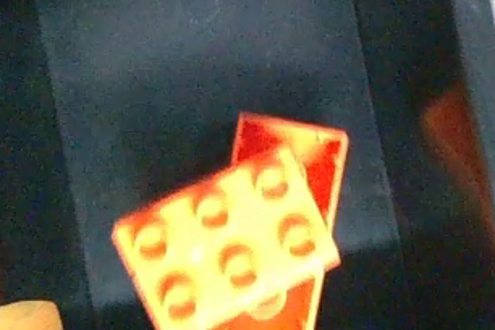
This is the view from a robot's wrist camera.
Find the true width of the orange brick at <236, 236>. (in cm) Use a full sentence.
Measured across, the orange brick at <236, 236> comes to 3.3 cm.

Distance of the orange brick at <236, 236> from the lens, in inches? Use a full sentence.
The range from the camera to the orange brick at <236, 236> is 6.1 in.

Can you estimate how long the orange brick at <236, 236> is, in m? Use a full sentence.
Tip to tip, the orange brick at <236, 236> measures about 0.047 m.

